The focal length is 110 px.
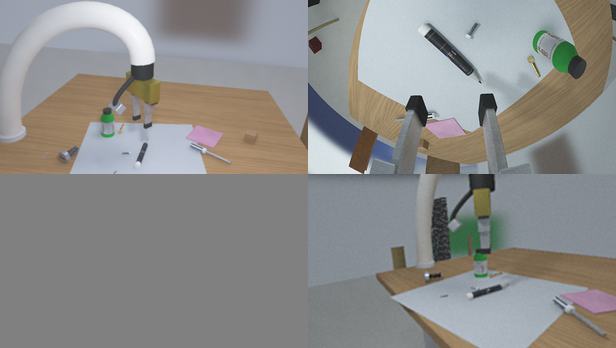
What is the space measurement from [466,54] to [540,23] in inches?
5.81

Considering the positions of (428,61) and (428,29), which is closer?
(428,29)

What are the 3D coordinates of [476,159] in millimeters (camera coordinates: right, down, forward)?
(91, 458, 608)

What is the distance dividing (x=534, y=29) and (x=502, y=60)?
0.084 meters

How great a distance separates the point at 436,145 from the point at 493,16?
497mm

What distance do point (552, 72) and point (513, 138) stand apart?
337mm

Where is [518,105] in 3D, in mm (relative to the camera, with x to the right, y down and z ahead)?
(153, 51, 276)

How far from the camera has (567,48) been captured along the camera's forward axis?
0.095m

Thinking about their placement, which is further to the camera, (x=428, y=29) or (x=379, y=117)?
(x=379, y=117)

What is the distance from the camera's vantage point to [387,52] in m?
0.174

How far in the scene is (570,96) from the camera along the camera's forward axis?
0.265 metres

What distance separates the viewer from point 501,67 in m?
0.202

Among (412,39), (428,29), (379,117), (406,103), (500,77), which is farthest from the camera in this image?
(379,117)

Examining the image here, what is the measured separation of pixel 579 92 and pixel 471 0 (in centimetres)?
47.2

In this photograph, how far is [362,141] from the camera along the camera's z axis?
1109mm

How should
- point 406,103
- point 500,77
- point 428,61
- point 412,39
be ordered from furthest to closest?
point 406,103 → point 500,77 → point 428,61 → point 412,39

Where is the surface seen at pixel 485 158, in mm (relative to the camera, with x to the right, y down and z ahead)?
(153, 458, 609)

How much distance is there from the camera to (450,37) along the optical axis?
0.165 m

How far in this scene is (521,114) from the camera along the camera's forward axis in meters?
0.304

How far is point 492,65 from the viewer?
0.651 ft

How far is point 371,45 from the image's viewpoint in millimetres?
160

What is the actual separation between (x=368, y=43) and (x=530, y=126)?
54.9 centimetres

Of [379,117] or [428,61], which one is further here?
[379,117]
